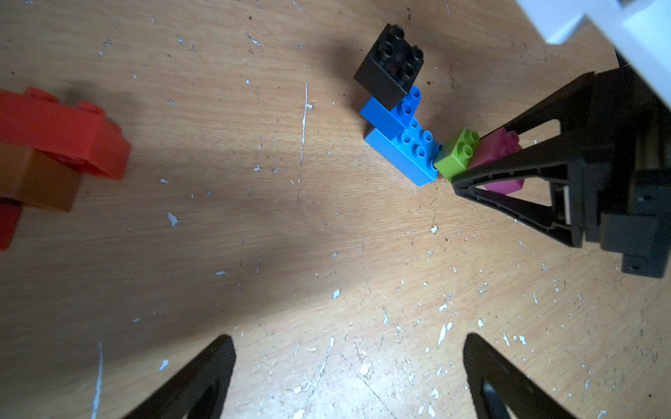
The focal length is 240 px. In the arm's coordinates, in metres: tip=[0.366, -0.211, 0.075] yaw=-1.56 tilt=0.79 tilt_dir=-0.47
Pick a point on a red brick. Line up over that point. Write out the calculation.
Red brick: pixel (65, 130)
Going straight down, the gripper lands at: (300, 315)
Error right in the image: about -0.111 m
Error up in the image: about 0.081 m
Image right, in the arm's axes = (cos(yaw), sin(yaw)) = (cos(-1.56), sin(-1.56)) = (0.011, -1.000)
Image up, in the arm's axes = (-sin(yaw), cos(yaw)) = (1.000, 0.011)
Move = error right * image right + error up * image up = -0.111 * (0.011, -1.000) + 0.081 * (1.000, 0.011) = (0.080, 0.112) m
Goal = tip + move = (0.366, -0.211) + (0.080, 0.112) = (0.446, -0.099) m
Length of the move = sqrt(0.080^2 + 0.112^2) = 0.138 m
Lined up before the move (within 0.02 m)? 0.138 >= 0.02, so no
